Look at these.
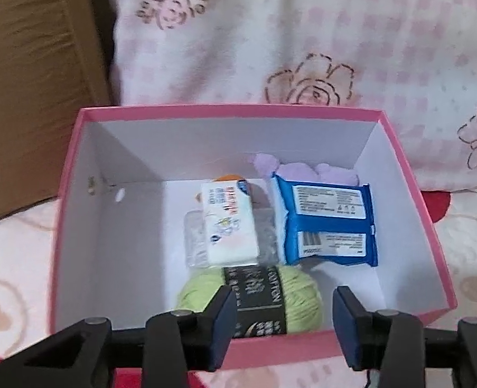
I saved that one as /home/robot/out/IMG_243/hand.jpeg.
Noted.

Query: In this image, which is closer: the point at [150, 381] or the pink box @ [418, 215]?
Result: Should be the point at [150, 381].
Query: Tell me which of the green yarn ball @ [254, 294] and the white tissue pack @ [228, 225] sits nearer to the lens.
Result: The green yarn ball is nearer.
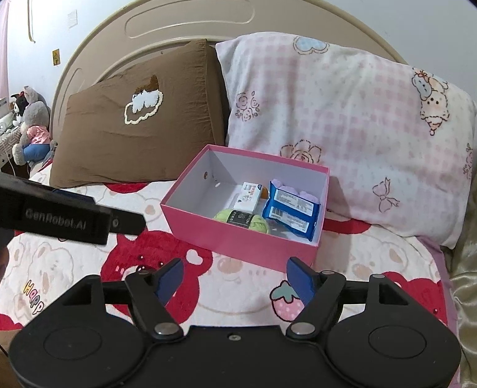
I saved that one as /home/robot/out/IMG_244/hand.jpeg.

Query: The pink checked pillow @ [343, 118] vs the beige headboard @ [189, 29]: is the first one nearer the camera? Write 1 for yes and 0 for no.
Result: 1
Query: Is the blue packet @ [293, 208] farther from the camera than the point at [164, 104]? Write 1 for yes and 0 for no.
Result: 0
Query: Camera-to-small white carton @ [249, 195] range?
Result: 18.9 in or so.
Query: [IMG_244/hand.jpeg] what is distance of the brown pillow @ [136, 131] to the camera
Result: About 22.1 in from the camera.
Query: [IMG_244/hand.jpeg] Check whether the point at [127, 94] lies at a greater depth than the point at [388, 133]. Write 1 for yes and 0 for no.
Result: 1
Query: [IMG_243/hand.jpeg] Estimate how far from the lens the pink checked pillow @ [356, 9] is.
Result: It's roughly 12.9 in from the lens.
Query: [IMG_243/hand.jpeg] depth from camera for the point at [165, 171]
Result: The camera is 15.9 in from the point at [165, 171].
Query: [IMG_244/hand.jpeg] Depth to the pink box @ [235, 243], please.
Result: Its depth is about 15.5 in.
